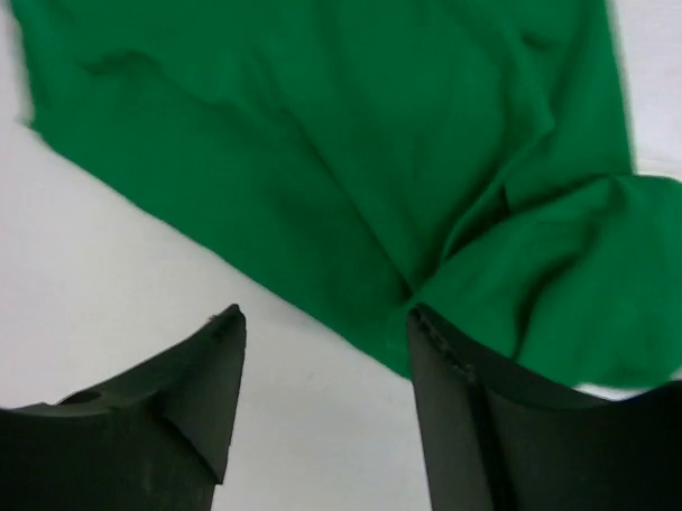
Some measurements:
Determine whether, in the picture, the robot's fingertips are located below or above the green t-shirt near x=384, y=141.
below
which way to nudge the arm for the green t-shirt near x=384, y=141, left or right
right
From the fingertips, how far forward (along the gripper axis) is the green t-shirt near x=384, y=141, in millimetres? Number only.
135
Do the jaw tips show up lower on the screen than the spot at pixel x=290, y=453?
no
